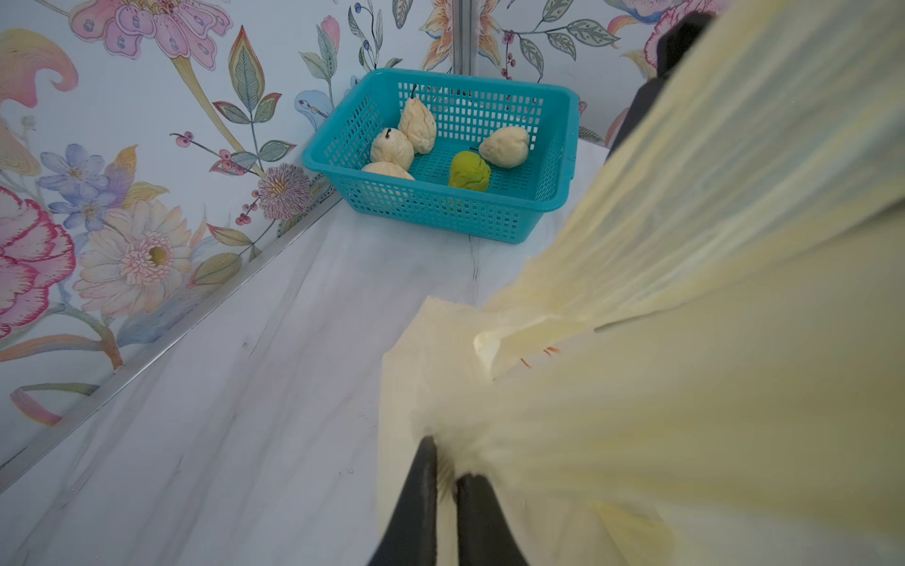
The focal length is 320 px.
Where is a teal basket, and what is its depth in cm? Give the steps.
Location: (441, 216)
Opposite edges: (312, 138), (574, 169)
Span in pixels = √((574 − 312)² + (169 − 138)²) = 264 px
Real span ≈ 34.9 cm
Distance = focal length × real span ÷ span in pixels = 320 × 34.9 ÷ 264 = 42.3 cm
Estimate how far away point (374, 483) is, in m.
0.31
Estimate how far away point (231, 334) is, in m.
0.40
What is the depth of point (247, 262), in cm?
47.8
